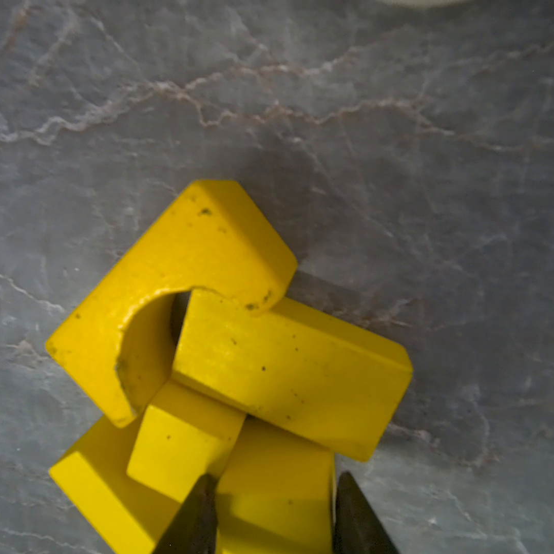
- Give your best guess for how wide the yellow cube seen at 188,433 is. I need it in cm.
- about 2.4 cm
